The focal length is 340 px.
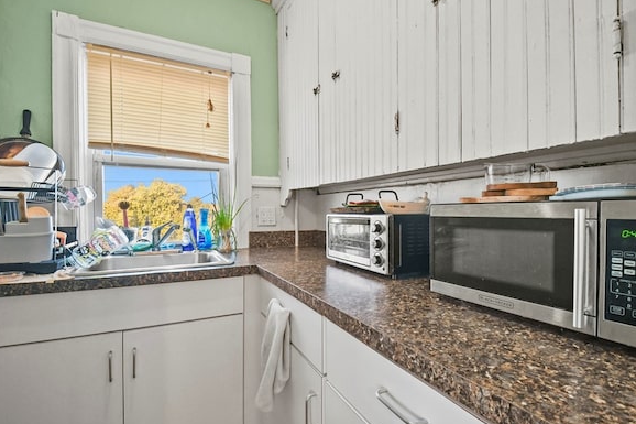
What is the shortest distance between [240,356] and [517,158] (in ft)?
4.32

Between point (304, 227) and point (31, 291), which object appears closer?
point (31, 291)

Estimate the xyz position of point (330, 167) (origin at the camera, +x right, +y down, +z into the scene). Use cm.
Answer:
(6, -22, 167)

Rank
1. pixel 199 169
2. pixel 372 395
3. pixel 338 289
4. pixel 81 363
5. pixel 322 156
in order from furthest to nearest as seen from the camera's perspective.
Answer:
pixel 199 169
pixel 322 156
pixel 81 363
pixel 338 289
pixel 372 395

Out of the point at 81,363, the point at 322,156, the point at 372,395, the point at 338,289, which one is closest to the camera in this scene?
the point at 372,395

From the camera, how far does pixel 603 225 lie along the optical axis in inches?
22.5

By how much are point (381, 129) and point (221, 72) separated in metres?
1.34

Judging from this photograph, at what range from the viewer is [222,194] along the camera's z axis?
219 centimetres

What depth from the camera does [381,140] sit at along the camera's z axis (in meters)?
1.31

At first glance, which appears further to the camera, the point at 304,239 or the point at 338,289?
the point at 304,239

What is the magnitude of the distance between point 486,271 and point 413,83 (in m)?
0.68

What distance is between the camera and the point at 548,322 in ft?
2.14

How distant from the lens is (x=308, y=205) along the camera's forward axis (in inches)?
93.0

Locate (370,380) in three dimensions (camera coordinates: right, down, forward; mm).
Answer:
(112, 359, 722)

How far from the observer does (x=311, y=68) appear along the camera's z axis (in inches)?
72.0

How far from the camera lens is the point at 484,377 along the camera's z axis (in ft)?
1.60

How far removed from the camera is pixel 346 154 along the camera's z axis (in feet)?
5.06

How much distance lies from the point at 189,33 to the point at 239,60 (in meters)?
0.32

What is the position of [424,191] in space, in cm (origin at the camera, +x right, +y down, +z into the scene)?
(47, -9, 149)

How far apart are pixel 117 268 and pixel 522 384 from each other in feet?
6.04

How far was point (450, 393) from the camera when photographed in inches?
19.9

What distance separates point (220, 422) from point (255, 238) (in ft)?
3.47
